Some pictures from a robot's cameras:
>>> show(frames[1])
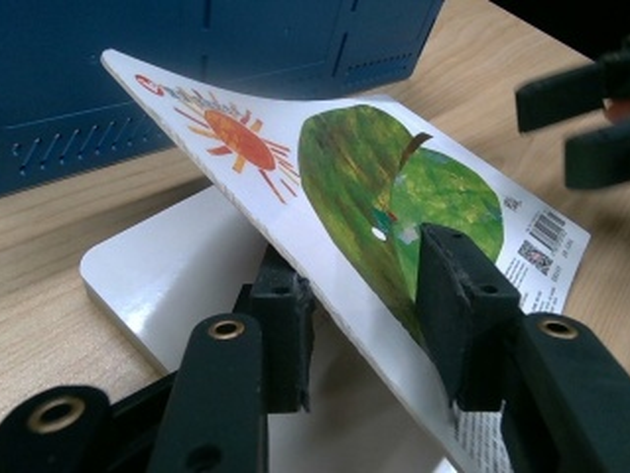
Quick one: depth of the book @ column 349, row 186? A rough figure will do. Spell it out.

Fifteen centimetres

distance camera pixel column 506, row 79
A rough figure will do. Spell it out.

Thirty-four centimetres

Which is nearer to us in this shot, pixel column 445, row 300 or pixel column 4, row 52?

Pixel column 445, row 300

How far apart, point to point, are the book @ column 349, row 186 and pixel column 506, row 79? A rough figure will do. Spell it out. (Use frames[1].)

Twenty-six centimetres

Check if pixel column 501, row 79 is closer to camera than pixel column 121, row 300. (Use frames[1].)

No

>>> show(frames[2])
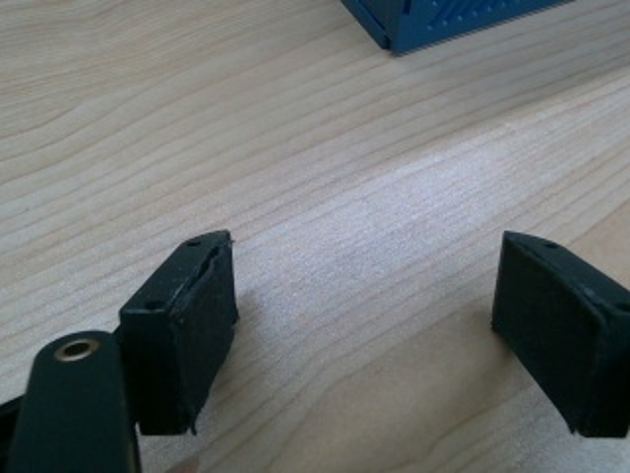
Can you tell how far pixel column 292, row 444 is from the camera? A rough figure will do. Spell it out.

Nine centimetres

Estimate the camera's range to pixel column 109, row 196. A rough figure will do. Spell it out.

Thirteen centimetres

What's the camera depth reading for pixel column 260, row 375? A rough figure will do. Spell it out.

Ten centimetres

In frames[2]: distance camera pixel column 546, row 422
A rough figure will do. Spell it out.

Nine centimetres

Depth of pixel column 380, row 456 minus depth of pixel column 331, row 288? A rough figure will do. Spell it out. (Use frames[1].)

Four centimetres

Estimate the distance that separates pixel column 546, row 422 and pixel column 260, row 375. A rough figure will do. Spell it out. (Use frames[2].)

Six centimetres

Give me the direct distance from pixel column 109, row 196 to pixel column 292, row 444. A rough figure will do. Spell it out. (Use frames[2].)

Nine centimetres

